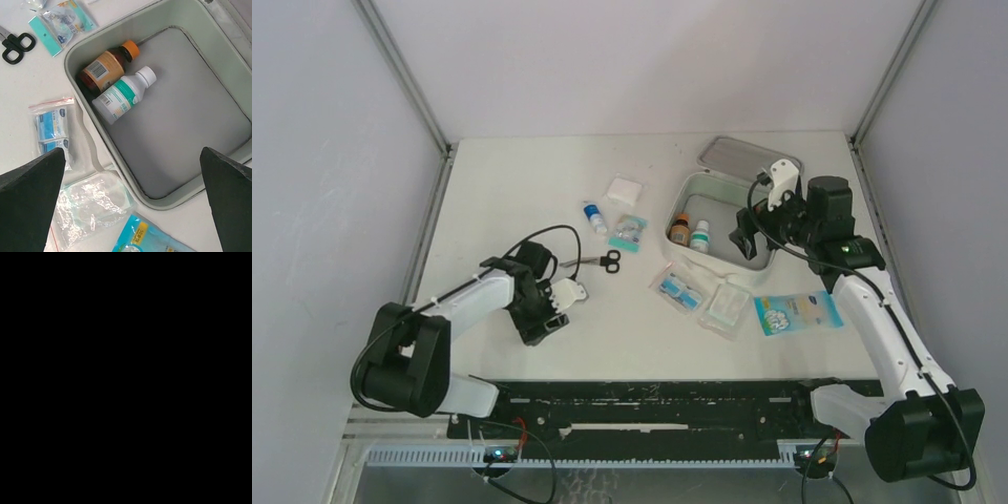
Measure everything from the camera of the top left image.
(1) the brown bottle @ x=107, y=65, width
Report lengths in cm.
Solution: Best guess: 4.4 cm.
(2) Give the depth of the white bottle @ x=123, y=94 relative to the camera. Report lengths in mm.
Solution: It's roughly 321 mm from the lens.
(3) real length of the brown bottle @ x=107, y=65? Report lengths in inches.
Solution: My estimate is 4.0 in.
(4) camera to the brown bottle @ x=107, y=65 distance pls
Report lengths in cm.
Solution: About 33.0 cm.
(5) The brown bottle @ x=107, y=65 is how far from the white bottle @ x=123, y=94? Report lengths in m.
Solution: Around 0.051 m.
